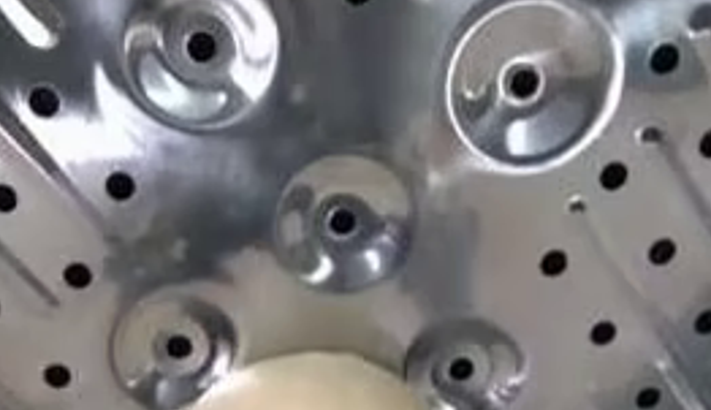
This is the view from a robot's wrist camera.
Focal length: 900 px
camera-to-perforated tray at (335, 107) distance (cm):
20.4
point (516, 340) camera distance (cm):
22.6
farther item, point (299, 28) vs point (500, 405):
point (500, 405)
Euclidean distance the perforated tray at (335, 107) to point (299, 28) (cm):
1.9
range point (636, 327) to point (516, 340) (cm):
3.0
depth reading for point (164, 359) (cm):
21.9
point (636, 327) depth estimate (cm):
22.9
